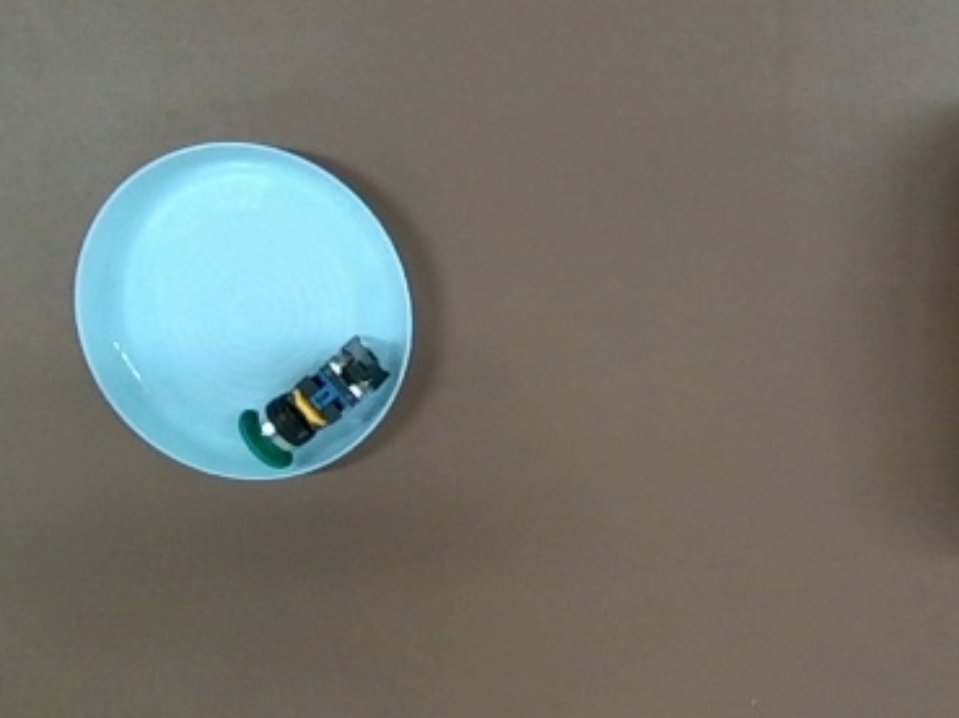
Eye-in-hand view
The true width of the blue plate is 18.6 cm.
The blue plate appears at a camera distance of 55.5 cm.
